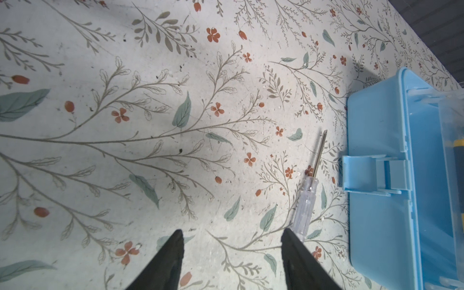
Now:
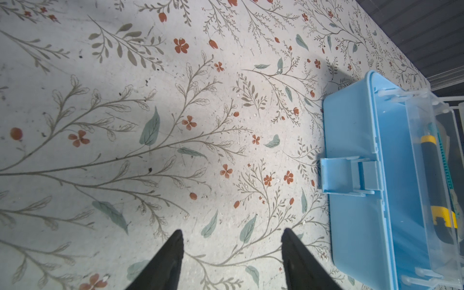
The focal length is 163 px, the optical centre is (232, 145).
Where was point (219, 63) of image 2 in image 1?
[247, 54]
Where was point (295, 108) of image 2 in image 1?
[319, 103]
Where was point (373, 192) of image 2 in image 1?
[399, 192]
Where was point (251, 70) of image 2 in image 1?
[278, 62]
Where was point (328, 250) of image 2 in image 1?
[345, 250]
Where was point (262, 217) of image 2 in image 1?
[281, 208]
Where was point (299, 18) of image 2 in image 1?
[326, 13]
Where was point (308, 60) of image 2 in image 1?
[334, 56]
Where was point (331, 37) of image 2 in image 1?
[358, 34]
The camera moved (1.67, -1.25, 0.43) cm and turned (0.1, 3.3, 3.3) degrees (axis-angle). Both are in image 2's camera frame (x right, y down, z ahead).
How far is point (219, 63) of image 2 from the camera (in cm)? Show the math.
Match in image 1: (247, 54)
Lens distortion: small, but non-square pixels can throw off triangulation
Estimated depth ≈ 19.5 cm
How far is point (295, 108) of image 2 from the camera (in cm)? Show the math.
Match in image 1: (319, 103)
Lens distortion: small
Without the rotation = (319, 103) rotated by (-0.1, -3.3, -3.3) degrees = (305, 100)
Disparity in x = 305 - 295 = 10 px
Pixels from centre = 305 - 232 = 73 px
Depth = (focal length * move right - pixels from centre * move ahead) / disparity = (163 * 1.67 - 73 * 0.43) / 10 = (272.21 - 31.39) / 10 = 240.82 / 10 = 24.1 cm
